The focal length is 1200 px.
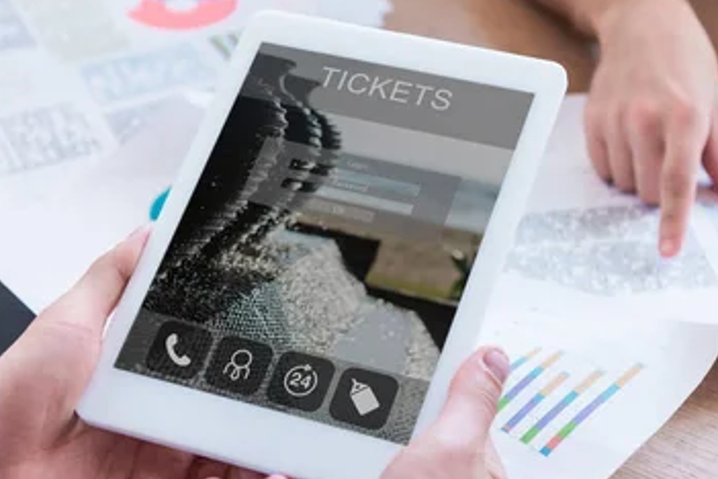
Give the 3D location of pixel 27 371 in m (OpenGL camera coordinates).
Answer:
(-0.16, -0.06, -0.56)

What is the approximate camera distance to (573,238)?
2.31 feet

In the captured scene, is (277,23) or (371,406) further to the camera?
(277,23)

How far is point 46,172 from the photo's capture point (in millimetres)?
752

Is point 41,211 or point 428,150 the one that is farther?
point 41,211

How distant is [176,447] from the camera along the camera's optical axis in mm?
515

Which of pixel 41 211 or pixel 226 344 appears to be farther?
pixel 41 211

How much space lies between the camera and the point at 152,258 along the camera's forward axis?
56 cm

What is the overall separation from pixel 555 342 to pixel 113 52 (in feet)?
1.30

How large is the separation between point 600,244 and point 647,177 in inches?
2.3

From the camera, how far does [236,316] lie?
544 mm

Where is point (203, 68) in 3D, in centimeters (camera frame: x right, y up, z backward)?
(-11, 12, -83)

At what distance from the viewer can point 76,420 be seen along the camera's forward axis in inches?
22.2

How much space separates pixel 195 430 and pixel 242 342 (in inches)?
1.8

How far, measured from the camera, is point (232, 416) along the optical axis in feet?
1.69

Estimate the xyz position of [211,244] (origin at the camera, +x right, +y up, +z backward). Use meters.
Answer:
(-0.07, 0.00, -0.57)

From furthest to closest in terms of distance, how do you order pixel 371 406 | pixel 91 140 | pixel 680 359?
pixel 91 140, pixel 680 359, pixel 371 406

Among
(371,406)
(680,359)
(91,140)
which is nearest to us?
(371,406)

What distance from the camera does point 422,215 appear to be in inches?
21.9

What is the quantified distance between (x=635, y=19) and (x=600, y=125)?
3.9 inches

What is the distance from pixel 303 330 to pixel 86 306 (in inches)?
4.2

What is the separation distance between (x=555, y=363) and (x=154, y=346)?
207 millimetres

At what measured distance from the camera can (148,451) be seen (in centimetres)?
57
